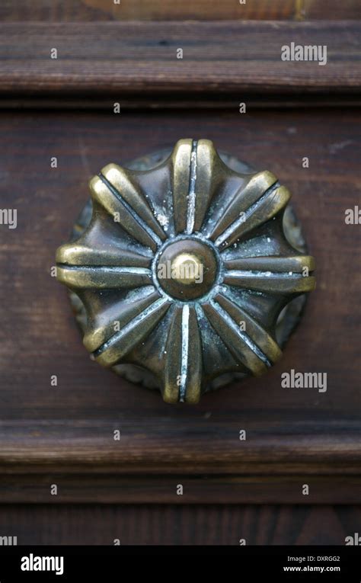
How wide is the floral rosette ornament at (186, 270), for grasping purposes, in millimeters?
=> Best guess: 79 mm.
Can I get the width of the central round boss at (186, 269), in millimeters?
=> I'd put it at 19 mm.
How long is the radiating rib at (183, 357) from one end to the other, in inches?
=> About 1.2 in, I think.
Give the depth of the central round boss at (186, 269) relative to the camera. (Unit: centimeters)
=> Approximately 30.1 cm.
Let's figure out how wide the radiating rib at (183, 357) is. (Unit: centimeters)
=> The radiating rib at (183, 357): about 1.1 cm.
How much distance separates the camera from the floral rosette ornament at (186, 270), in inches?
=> About 11.8 in from the camera.
